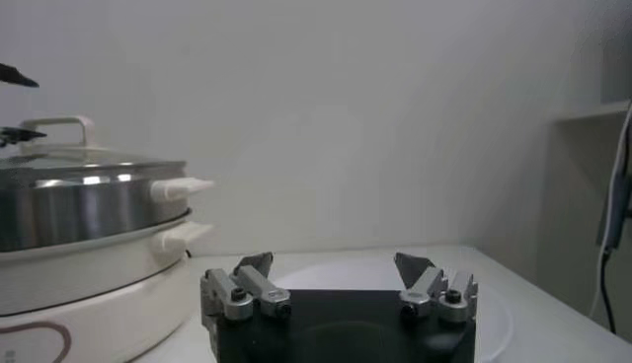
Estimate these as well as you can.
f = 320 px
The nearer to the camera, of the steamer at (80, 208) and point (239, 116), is the steamer at (80, 208).
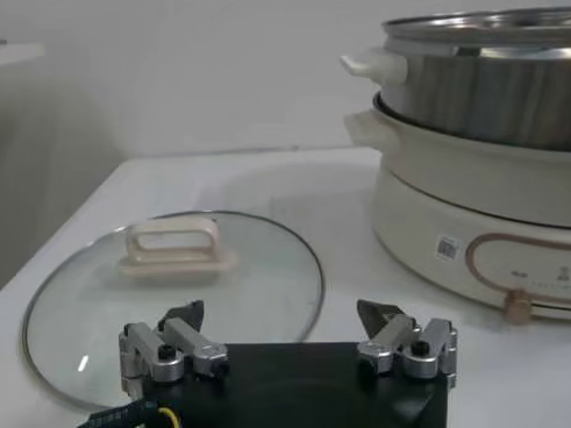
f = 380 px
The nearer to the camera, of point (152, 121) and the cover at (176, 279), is the cover at (176, 279).
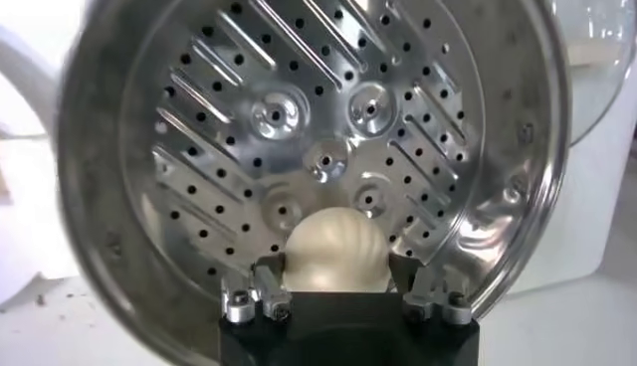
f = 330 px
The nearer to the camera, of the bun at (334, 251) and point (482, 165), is the bun at (334, 251).
